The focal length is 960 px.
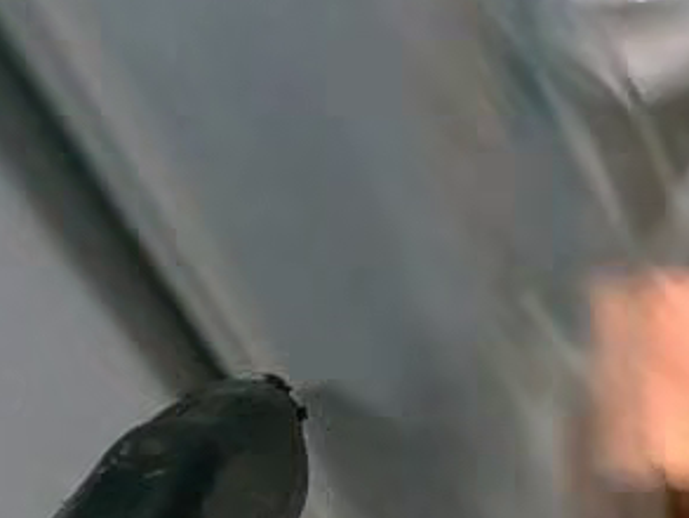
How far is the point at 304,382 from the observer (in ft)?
0.359

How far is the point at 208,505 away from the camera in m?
0.075

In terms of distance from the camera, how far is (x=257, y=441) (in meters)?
0.088

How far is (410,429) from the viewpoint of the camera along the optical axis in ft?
0.376

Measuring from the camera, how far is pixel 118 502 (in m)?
0.072

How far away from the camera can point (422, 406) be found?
115 mm

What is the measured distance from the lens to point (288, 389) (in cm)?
10.3
